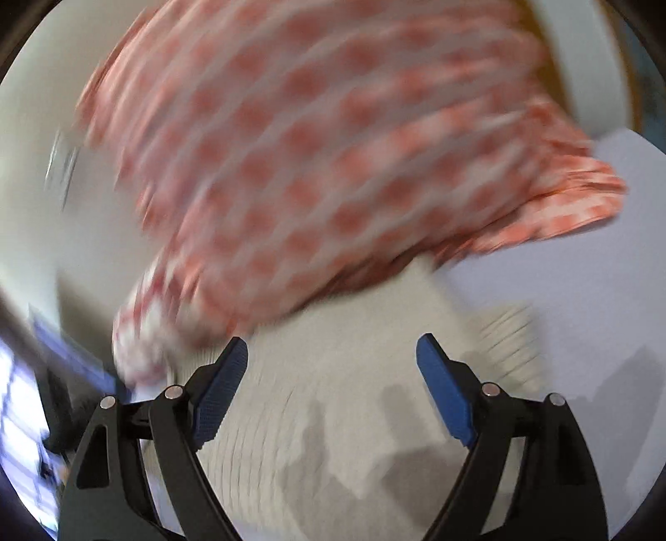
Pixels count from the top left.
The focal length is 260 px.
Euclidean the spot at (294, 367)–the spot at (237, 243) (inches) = 5.1
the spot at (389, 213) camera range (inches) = 7.6
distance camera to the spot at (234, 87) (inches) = 5.5
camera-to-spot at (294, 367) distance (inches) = 9.4
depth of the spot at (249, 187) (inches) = 7.4
